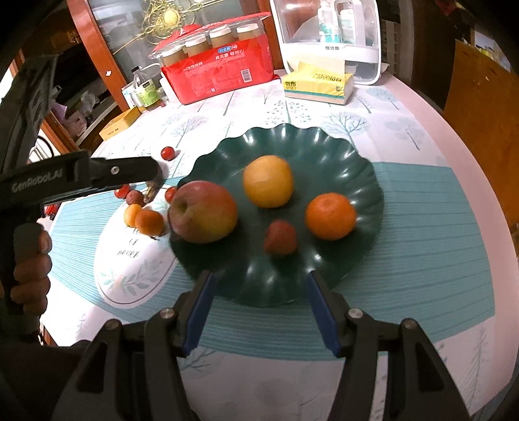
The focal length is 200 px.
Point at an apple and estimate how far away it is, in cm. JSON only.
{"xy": [202, 215], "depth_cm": 16.8}
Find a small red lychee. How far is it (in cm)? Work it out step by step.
Pixel: (279, 238)
Endpoints: (280, 219), (280, 256)
Span in the image = 256 - 219 = 37 px
Actual span ≈ 3.2 cm
Depth = focal length × actual span / span in the image = 200 × 3.2 / 37 = 17.3 cm
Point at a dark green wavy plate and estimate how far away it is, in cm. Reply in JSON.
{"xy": [340, 155], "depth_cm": 22.3}
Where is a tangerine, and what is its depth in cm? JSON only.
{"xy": [329, 215], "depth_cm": 16.1}
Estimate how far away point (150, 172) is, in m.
0.127
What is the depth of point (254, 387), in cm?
13.1
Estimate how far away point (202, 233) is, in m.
0.175
